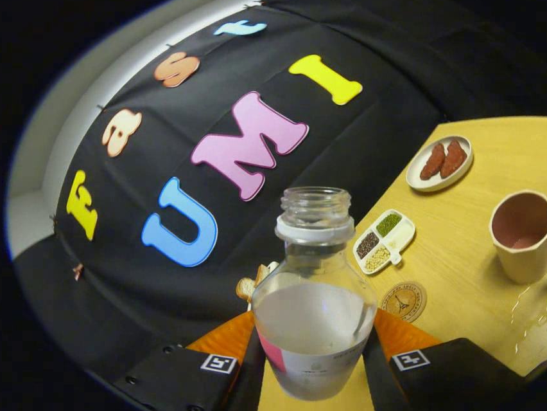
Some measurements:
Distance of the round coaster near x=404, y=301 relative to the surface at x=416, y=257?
~10.9 centimetres
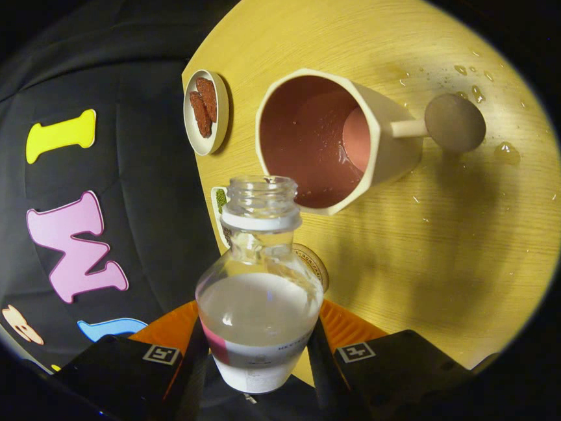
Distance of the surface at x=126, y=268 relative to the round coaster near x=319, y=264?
~58.2 centimetres
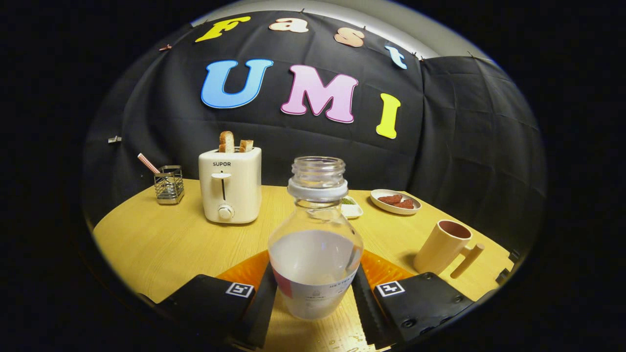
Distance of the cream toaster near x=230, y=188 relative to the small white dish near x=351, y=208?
~32.9 centimetres
